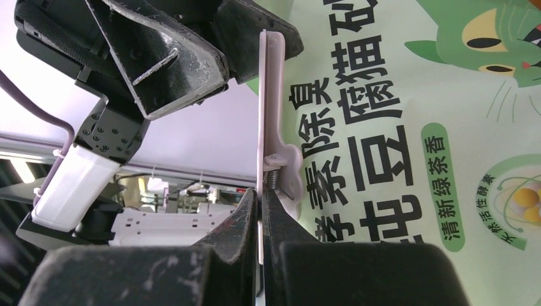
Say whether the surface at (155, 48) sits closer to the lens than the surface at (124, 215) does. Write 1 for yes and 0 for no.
1
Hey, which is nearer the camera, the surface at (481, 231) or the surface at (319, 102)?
the surface at (481, 231)
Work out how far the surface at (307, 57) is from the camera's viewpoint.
about 6.4in
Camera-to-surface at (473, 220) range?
about 4.7in
